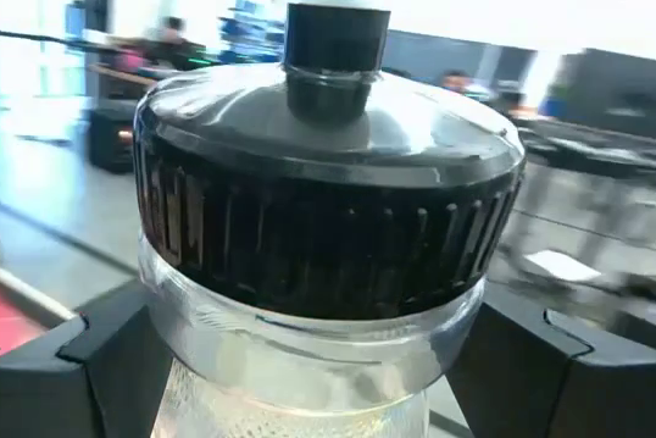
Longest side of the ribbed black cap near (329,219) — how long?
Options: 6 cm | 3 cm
6 cm
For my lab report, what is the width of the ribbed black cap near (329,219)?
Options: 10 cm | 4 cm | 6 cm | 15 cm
4 cm
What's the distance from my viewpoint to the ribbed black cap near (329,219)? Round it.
6 cm
